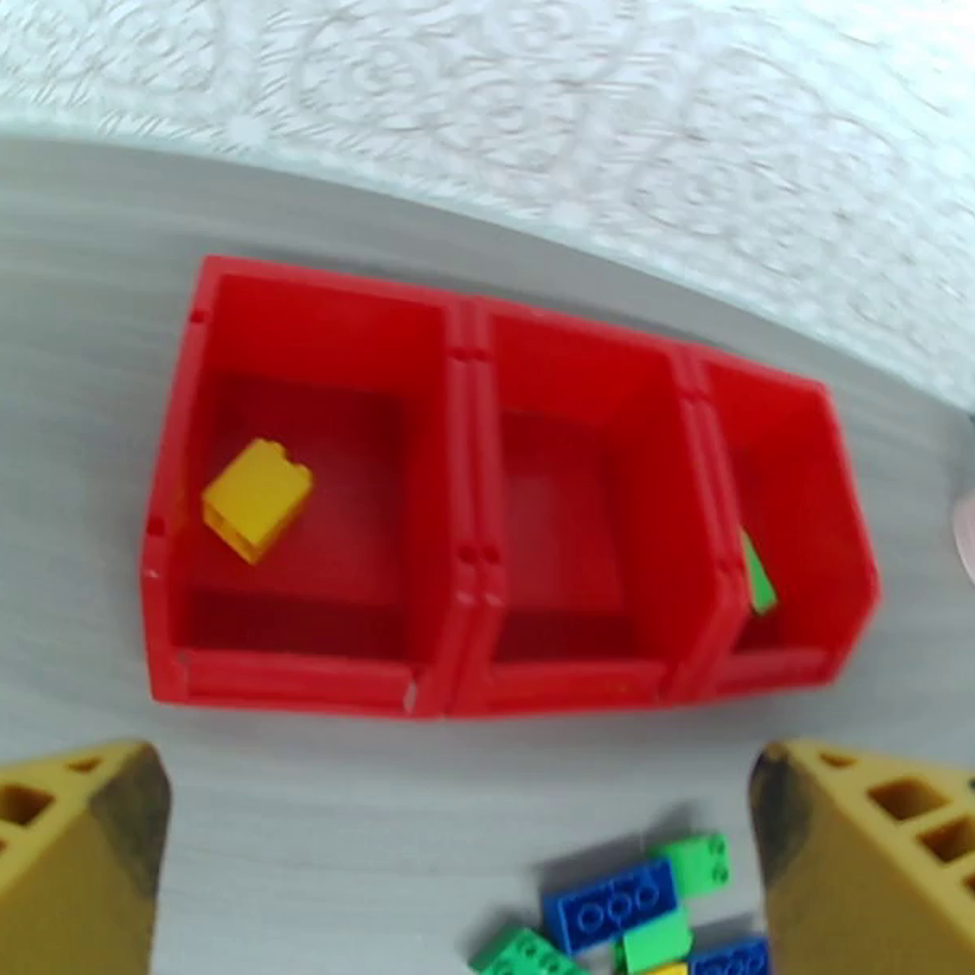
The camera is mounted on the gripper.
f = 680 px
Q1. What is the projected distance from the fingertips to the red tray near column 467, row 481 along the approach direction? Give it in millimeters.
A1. 169 mm

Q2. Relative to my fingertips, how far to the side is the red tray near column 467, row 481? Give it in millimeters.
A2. right: 7 mm

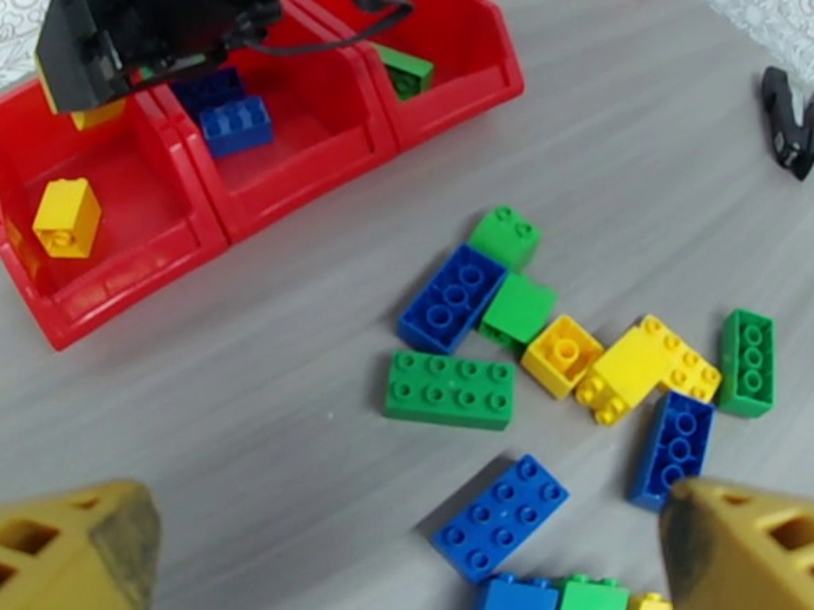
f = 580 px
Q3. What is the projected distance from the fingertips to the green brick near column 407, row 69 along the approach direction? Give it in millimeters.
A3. 364 mm

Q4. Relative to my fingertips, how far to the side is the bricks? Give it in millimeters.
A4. right: 26 mm

